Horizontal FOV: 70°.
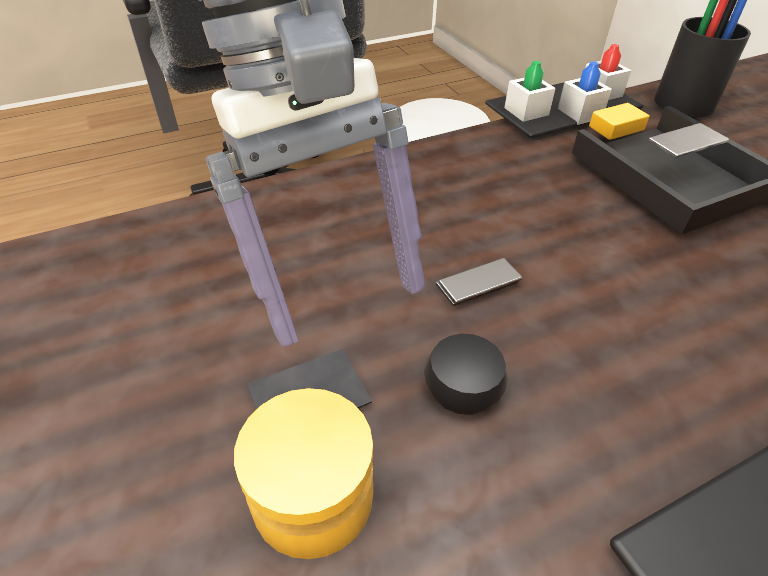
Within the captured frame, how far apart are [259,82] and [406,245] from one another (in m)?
0.13

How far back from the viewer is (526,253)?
67.5 cm

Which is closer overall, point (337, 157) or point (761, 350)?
point (761, 350)

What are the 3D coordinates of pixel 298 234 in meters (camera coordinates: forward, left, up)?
(0.696, 0.109, 0.068)

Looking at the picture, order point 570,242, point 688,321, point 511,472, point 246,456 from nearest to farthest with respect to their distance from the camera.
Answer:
1. point 246,456
2. point 511,472
3. point 688,321
4. point 570,242

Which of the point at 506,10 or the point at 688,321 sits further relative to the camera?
the point at 506,10

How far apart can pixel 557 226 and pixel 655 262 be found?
0.12m

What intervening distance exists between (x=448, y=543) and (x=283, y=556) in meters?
0.13

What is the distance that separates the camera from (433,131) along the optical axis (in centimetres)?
167.9

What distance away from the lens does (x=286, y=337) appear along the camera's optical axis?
337 millimetres

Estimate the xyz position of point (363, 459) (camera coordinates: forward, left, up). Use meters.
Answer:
(0.391, 0.015, -0.122)

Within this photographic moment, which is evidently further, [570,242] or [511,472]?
[570,242]

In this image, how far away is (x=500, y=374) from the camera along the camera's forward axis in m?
0.50

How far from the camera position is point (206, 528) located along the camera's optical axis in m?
0.44

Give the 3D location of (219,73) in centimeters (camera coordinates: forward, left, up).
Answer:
(145.0, 43.5, 56.7)

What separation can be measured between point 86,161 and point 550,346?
2.19 metres

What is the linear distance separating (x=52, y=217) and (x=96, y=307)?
160.6cm

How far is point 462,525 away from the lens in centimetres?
44.0

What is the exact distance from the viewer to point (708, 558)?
1.351 ft

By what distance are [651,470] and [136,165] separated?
218.8cm

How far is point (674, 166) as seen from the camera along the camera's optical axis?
2.638 feet

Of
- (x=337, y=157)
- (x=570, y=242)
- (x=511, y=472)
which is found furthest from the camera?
(x=337, y=157)

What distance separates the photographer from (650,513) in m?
0.45
